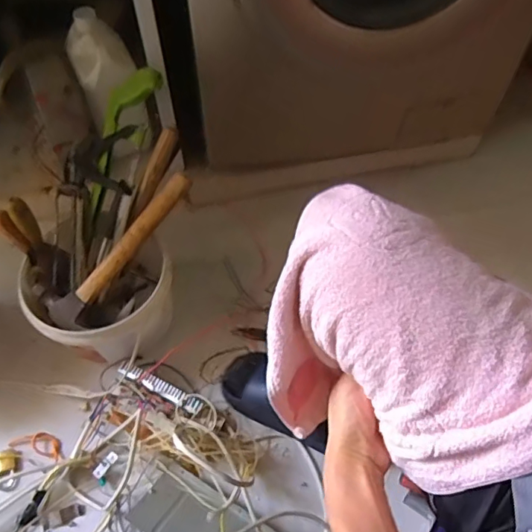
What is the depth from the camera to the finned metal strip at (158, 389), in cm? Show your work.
Edges: (121, 366), (201, 410)
True size across the view: about 14.9 cm
Apparent size = sqrt((201 - 121)^2 + (410 - 366)^2) = 91 px
Focal length: about 510 px
Distance = focal length * true size / apparent size = 510 * 14.9 / 91 = 83.5 cm
